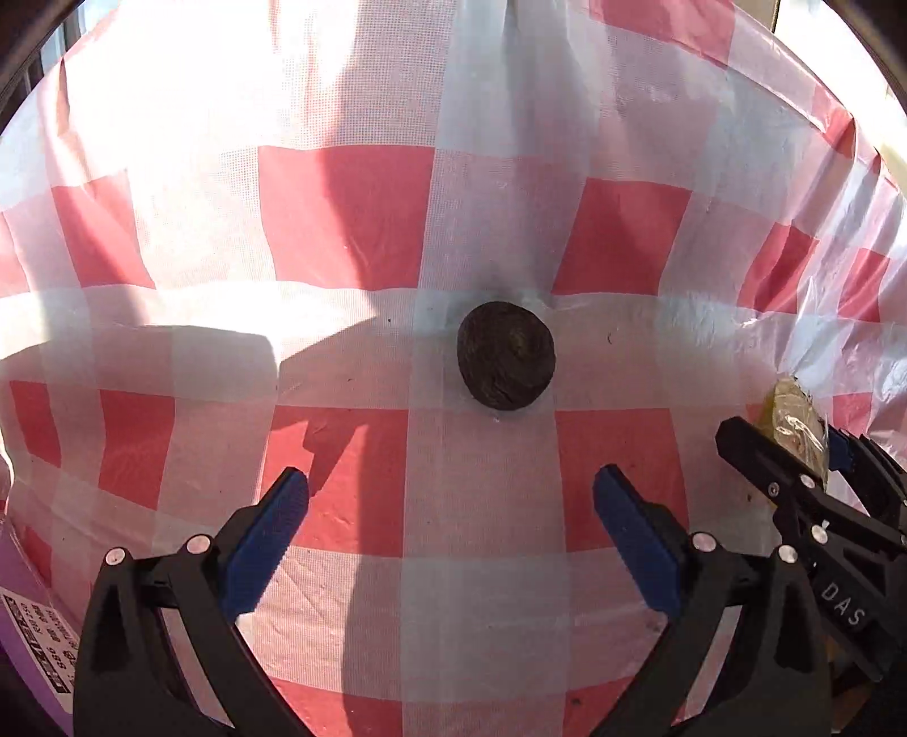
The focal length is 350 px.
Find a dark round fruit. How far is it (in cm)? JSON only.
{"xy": [504, 355], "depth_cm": 11.5}
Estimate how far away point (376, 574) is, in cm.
10.2
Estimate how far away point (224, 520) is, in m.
0.11
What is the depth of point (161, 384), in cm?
12.3
